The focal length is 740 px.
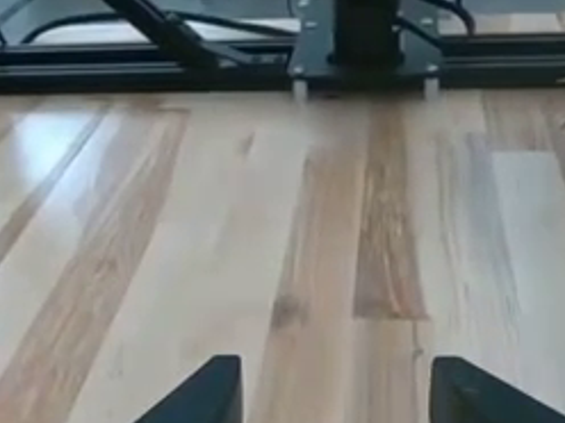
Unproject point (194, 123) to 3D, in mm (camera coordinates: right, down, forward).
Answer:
(-72, -71, 608)

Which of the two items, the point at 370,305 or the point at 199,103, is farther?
the point at 199,103

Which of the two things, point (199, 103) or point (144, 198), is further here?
point (199, 103)

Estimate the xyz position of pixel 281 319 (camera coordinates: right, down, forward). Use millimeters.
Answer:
(-1, 59, 400)

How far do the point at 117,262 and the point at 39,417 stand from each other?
12.6 cm

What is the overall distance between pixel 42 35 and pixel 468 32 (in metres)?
0.409

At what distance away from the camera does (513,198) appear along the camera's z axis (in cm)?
48.5

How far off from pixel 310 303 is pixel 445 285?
0.250ft

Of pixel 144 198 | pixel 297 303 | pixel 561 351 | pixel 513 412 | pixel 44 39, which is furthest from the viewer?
pixel 44 39

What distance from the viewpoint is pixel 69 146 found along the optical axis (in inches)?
23.33

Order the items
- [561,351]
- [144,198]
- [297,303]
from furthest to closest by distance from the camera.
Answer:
[144,198], [297,303], [561,351]

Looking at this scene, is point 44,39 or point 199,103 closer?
point 199,103

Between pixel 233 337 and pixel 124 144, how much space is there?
25.0cm

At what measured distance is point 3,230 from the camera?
49.5cm

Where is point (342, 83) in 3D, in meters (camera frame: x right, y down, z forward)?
(0.050, -0.106, 0.622)

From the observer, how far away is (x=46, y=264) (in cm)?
45.8

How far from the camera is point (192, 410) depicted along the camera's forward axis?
83 millimetres

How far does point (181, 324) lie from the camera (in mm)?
402

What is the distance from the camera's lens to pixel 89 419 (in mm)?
348

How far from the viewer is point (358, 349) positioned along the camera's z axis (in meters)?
0.378

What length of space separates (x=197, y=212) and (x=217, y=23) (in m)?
0.352

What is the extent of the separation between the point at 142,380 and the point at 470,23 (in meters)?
0.466

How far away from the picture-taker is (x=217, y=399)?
0.285 feet
